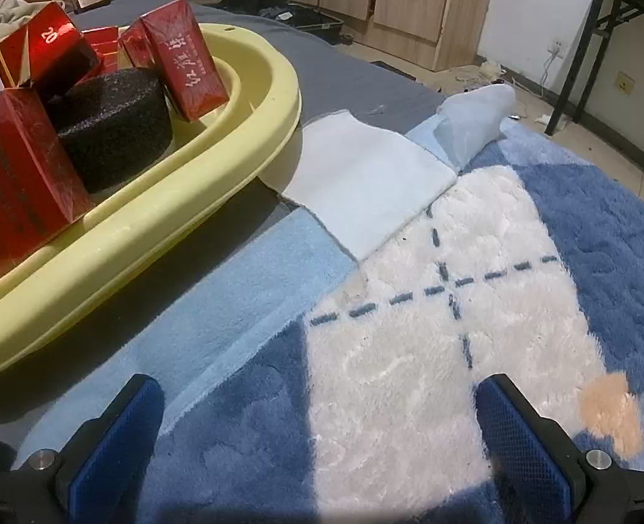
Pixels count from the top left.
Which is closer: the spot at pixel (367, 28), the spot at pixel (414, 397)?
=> The spot at pixel (414, 397)
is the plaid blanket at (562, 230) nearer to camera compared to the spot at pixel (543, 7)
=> Yes
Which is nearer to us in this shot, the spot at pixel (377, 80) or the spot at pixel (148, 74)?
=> The spot at pixel (148, 74)
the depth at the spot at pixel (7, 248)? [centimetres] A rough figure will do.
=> ~11 cm
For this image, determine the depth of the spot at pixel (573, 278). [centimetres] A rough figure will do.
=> ~15 cm
